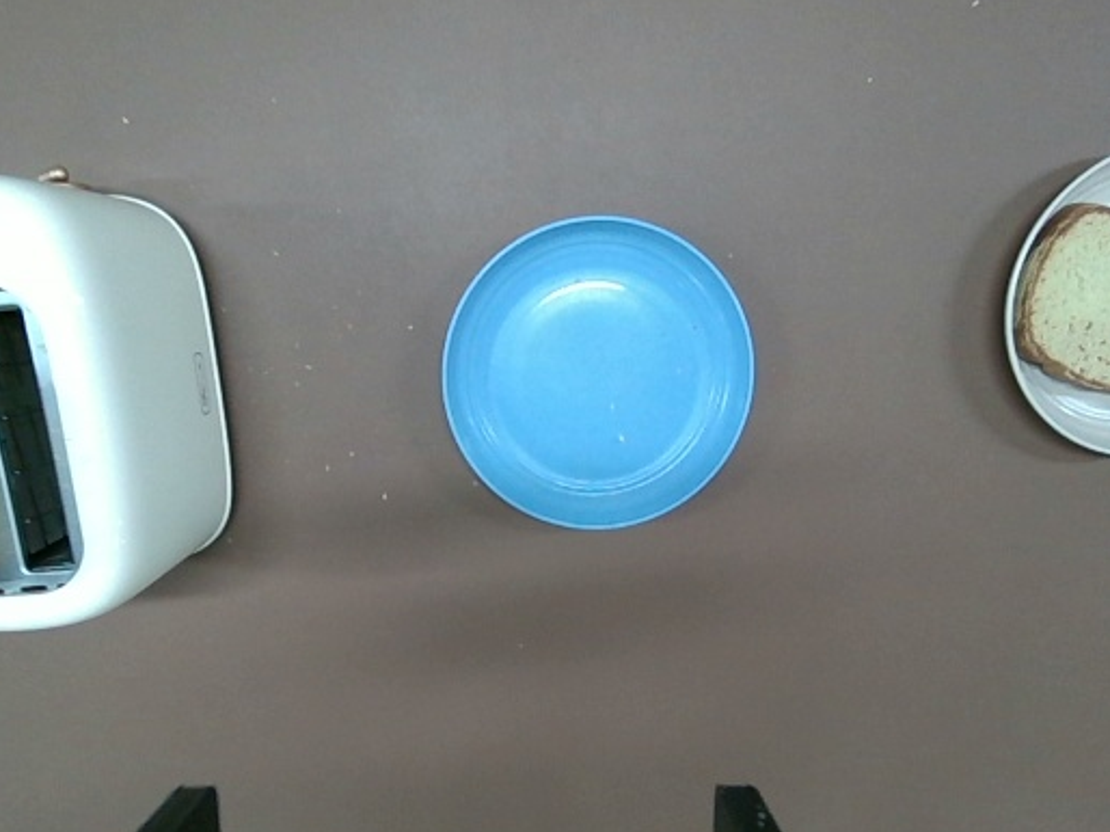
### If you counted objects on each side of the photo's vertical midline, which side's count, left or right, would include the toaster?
Left.

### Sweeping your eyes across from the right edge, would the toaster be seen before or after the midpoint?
After.

